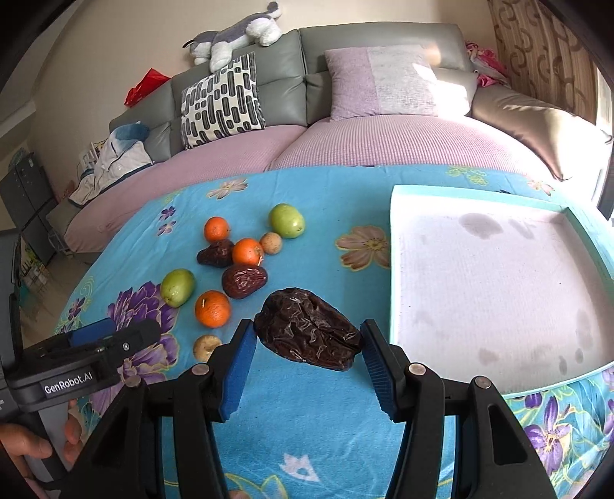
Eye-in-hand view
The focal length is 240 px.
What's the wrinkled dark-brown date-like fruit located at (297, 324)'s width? About 1.3 inches.
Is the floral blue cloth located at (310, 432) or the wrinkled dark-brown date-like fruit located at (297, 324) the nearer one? The wrinkled dark-brown date-like fruit is closest.
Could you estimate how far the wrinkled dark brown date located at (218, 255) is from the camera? Around 10.2 inches.
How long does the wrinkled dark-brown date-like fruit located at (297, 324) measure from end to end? About 2.1 inches.
